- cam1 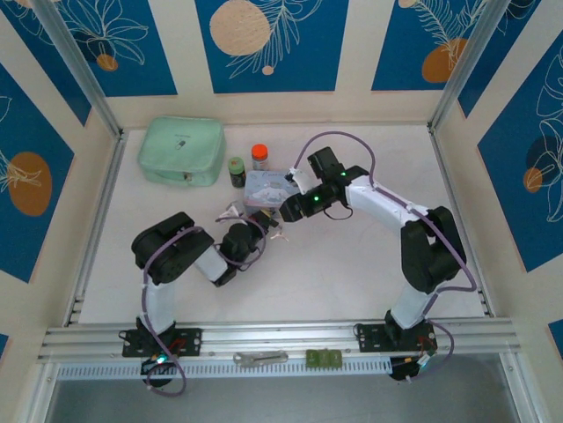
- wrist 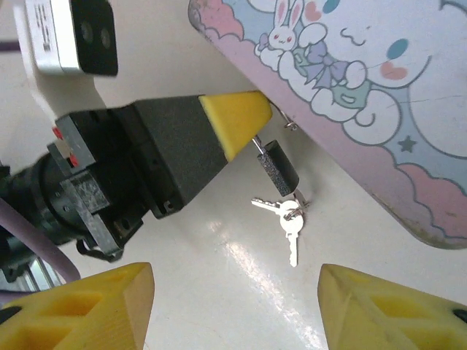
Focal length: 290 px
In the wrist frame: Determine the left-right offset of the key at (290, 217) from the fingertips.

right: 39 millimeters

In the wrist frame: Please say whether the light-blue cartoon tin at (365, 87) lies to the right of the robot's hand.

yes

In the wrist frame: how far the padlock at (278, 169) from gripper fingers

90 millimeters

